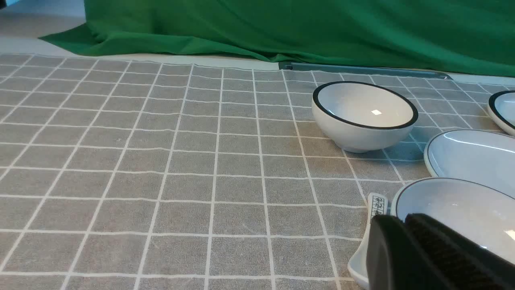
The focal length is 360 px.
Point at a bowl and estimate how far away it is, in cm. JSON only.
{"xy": [365, 116], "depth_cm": 42.7}
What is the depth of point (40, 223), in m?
0.288
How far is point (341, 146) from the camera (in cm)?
39.8
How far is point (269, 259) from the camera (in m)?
0.278
